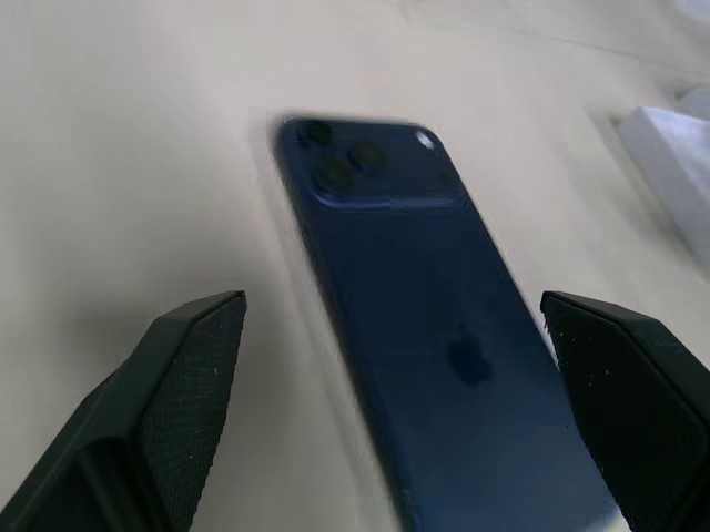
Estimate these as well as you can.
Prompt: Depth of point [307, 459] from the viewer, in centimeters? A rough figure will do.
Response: 11 centimeters

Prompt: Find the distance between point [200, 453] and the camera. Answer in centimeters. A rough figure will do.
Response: 7 centimeters

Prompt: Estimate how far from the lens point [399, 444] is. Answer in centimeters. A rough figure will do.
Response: 12 centimeters

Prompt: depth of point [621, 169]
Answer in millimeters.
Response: 269 millimeters

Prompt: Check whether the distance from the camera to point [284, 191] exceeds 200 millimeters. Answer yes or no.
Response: No

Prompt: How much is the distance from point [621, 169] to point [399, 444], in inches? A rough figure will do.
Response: 10 inches

